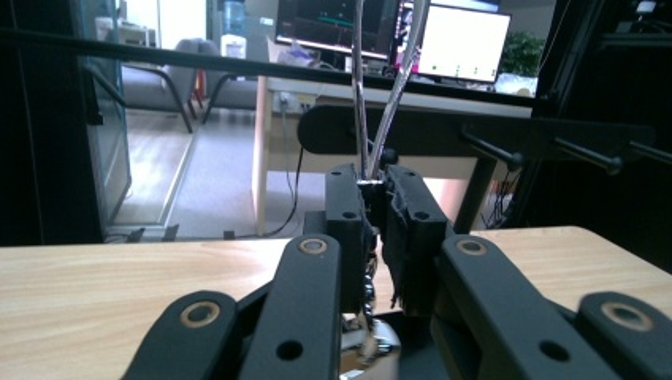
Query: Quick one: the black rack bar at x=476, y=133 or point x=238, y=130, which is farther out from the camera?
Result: point x=238, y=130
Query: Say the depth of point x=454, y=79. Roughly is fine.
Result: 6 ft
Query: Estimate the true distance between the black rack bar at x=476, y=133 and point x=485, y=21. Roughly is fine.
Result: 6 ft
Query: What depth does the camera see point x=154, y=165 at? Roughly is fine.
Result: 7 ft
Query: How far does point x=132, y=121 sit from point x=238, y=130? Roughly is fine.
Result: 3 ft
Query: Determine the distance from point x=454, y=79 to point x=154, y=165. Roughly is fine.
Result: 6 ft
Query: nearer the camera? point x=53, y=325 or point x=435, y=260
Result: point x=435, y=260
